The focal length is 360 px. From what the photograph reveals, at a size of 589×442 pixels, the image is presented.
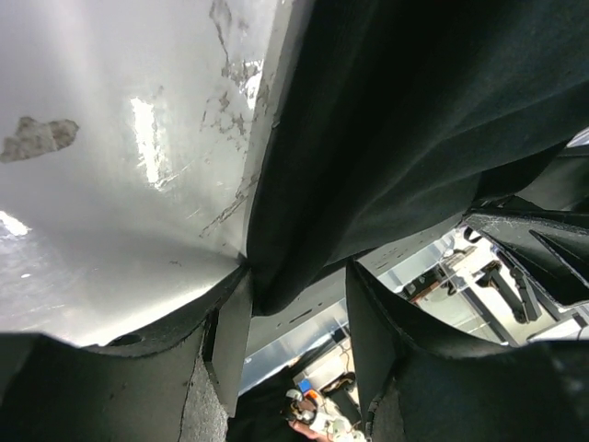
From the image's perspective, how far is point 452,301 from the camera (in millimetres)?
4402

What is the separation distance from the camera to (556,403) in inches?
1.28

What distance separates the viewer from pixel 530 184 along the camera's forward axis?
0.806 feet

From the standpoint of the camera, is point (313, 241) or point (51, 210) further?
point (313, 241)

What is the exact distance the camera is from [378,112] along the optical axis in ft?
0.267

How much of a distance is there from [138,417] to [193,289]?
8.3 centimetres

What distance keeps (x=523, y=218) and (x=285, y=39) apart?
0.635 ft

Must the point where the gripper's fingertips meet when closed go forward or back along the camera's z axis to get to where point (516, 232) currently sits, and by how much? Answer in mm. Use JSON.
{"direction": "forward", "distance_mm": 64}

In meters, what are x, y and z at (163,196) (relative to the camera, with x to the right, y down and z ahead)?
(-0.031, -0.006, 0.081)

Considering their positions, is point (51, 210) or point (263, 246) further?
point (263, 246)

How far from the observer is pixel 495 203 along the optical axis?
222 mm

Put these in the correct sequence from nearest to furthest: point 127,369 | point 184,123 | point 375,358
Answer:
1. point 127,369
2. point 184,123
3. point 375,358

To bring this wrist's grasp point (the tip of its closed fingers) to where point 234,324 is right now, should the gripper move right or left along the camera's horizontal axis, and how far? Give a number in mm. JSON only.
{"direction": "left", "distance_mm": 19}

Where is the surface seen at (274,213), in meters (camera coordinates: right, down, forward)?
(-0.007, -0.003, 0.106)

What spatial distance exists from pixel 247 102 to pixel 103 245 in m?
0.047

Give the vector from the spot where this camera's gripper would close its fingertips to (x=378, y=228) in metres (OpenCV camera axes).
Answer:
(0.039, -0.016, 0.020)

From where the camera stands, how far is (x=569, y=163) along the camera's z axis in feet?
0.735

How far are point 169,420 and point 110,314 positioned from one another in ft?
0.200

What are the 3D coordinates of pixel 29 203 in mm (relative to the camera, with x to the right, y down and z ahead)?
(-47, -3, 62)

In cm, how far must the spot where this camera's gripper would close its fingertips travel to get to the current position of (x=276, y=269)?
1.7

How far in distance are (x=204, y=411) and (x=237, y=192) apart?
5.4 cm

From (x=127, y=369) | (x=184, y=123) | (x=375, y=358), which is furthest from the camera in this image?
(x=375, y=358)

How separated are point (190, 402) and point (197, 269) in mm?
58

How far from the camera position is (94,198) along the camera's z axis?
0.069m

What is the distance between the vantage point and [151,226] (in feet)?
0.289

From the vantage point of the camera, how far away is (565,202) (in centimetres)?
24.7

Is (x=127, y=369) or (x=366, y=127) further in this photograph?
(x=366, y=127)
